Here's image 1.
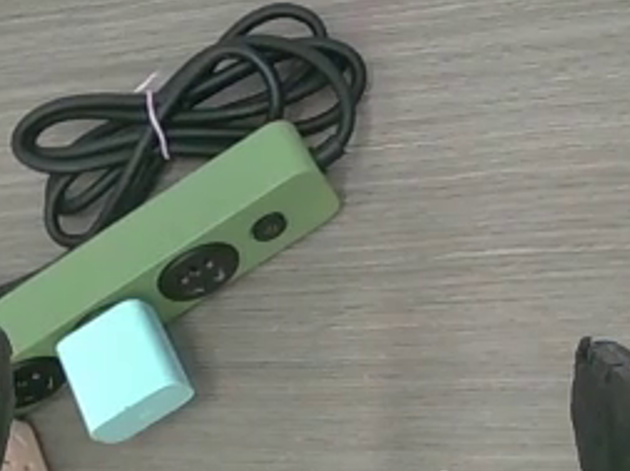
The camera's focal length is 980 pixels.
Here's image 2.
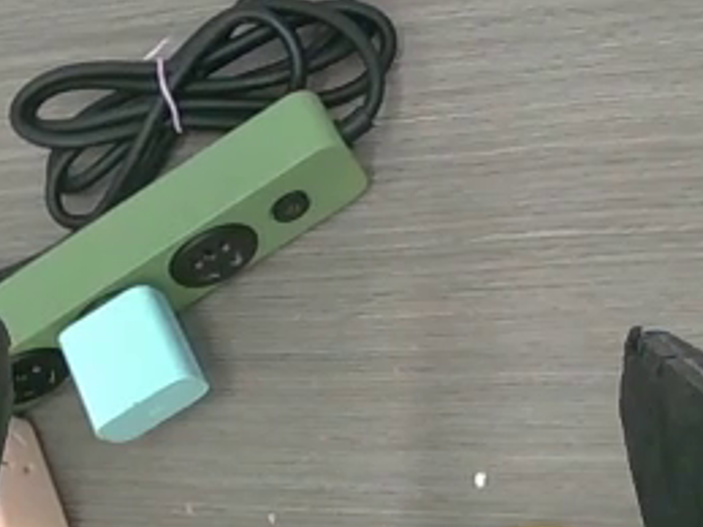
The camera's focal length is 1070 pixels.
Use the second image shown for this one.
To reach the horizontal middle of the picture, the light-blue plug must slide right.
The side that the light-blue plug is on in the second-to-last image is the left.
